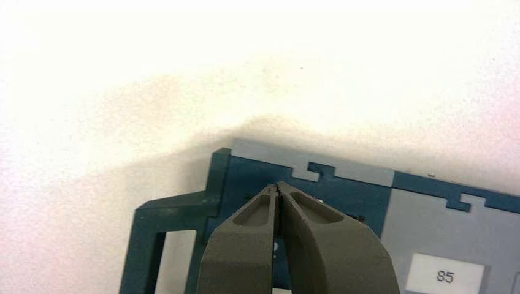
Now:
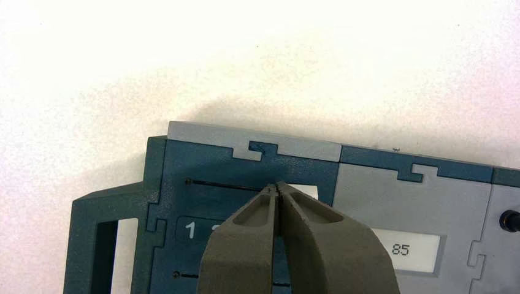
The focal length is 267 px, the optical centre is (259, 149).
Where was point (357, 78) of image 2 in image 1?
[394, 104]
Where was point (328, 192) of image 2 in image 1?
[379, 216]
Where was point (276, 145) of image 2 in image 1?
[334, 167]
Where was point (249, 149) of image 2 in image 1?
[308, 169]
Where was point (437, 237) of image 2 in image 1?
[481, 266]
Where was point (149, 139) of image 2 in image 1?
[213, 153]
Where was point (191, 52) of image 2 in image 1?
[238, 69]
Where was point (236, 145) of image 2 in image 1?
[296, 165]
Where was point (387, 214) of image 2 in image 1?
[434, 241]
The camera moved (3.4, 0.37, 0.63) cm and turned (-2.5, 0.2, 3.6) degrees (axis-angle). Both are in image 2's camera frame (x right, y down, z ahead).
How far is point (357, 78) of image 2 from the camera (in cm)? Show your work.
In image 1: (394, 104)
Lens distortion: small
Corrected for the turn = (394, 104) rotated by (2.5, -0.2, -3.6) degrees = (391, 84)
Shift in x = 391 - 357 = 34 px
Pixels from centre = 391 - 259 = 132 px
Depth = (focal length * move right - pixels from centre * move ahead) / shift = (267 * 3.4 - 132 * 0.63) / 34 = (907.8 - 83.16) / 34 = 824.64 / 34 = 24.3 cm
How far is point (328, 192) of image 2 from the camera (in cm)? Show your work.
In image 1: (379, 216)
Lens distortion: small
Corrected for the turn = (379, 216) rotated by (2.5, -0.2, -3.6) degrees = (380, 196)
Shift in x = 380 - 328 = 52 px
Pixels from centre = 380 - 259 = 121 px
Depth = (focal length * move right - pixels from centre * move ahead) / shift = (267 * 3.4 - 121 * 0.63) / 52 = (907.8 - 76.23) / 52 = 831.57 / 52 = 16.0 cm
